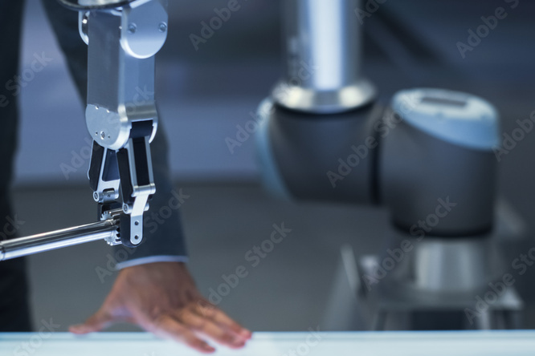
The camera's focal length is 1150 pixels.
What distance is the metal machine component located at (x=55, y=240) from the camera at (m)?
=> 1.098 m
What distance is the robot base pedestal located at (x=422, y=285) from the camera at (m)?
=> 1.910 m
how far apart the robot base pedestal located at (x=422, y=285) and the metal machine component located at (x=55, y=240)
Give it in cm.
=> 92.2 cm
